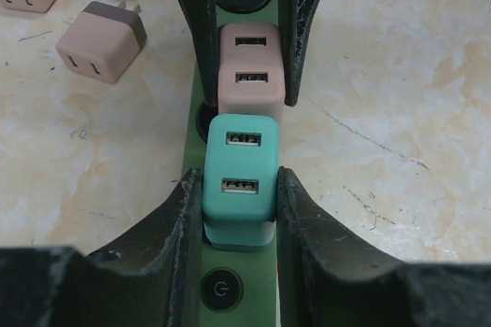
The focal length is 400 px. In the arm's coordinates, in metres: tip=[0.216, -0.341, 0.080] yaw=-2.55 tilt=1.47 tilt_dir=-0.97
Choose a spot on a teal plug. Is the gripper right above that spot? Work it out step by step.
Teal plug: at (242, 177)
Where the gripper would land: (240, 179)
Offset right in the image ≈ 0.002 m
Offset up in the image ≈ -0.006 m
Image right, in the arm's axes = (cos(yaw), sin(yaw)) = (cos(-2.55), sin(-2.55)) = (-0.830, -0.558)
Image up, in the arm's axes = (-sin(yaw), cos(yaw)) = (0.558, -0.830)
Move = offset right * image right + offset up * image up = 0.002 * (-0.830, -0.558) + (-0.006) * (0.558, -0.830) = (-0.005, 0.004) m
Target = tip + move = (0.216, -0.341) + (-0.005, 0.004) = (0.211, -0.337) m
Length of the move = sqrt((-0.005)^2 + 0.004^2) = 0.006 m
Lined up (within 0.02 m)? 0.006 < 0.02, so yes
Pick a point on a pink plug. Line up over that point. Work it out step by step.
Pink plug: at (252, 71)
Where the gripper would land: (240, 179)
Offset right in the image ≈ 0.007 m
Offset up in the image ≈ 0.037 m
Image right, in the arm's axes = (cos(yaw), sin(yaw)) = (cos(-2.55), sin(-2.55)) = (-0.830, -0.558)
Image up, in the arm's axes = (-sin(yaw), cos(yaw)) = (0.558, -0.830)
Move = offset right * image right + offset up * image up = 0.007 * (-0.830, -0.558) + 0.037 * (0.558, -0.830) = (0.015, -0.035) m
Target = tip + move = (0.216, -0.341) + (0.015, -0.035) = (0.231, -0.376) m
Length of the move = sqrt(0.015^2 + (-0.035)^2) = 0.038 m
Lined up already (within 0.02 m)? 0.038 >= 0.02, so no
